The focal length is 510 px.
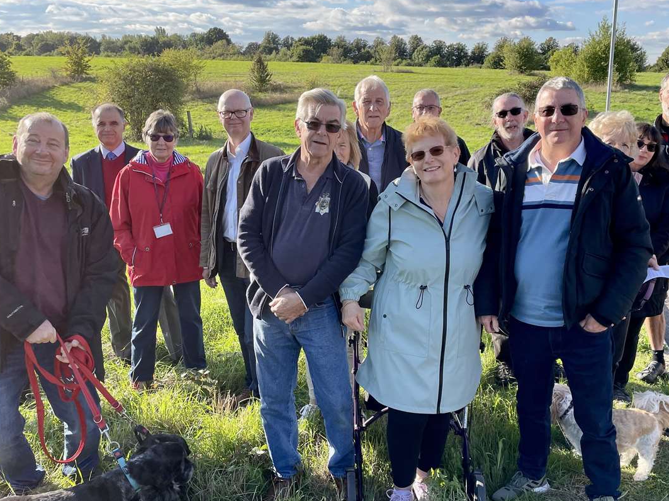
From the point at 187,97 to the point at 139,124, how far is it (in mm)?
7639

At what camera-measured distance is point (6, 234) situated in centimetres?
292

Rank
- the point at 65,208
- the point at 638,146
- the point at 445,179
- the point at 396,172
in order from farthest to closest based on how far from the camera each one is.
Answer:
the point at 396,172, the point at 638,146, the point at 65,208, the point at 445,179

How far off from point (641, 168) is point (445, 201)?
83.8 inches

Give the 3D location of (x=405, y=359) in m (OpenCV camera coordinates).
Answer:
(0.39, 0.59, 2.75)

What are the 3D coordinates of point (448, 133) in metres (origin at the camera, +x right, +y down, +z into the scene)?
(0.60, -0.62, 2.61)

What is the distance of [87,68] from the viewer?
46.6 metres

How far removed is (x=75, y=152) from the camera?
2271 centimetres

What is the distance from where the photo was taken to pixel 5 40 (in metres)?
75.3

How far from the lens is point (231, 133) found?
433 centimetres

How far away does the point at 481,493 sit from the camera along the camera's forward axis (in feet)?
9.75

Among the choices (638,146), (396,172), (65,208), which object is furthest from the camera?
(396,172)

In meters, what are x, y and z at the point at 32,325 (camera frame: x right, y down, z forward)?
(-1.59, 0.39, 2.84)

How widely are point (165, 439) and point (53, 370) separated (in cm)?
82

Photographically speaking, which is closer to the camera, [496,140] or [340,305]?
[340,305]

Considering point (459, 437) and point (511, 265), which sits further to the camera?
point (459, 437)

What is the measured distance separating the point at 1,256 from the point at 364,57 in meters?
77.9

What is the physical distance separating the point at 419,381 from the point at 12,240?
236 centimetres

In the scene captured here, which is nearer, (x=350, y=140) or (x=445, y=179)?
(x=445, y=179)

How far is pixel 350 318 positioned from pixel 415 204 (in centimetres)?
72

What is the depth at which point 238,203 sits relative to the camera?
13.8ft

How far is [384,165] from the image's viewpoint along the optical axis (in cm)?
442

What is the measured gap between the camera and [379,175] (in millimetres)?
4462
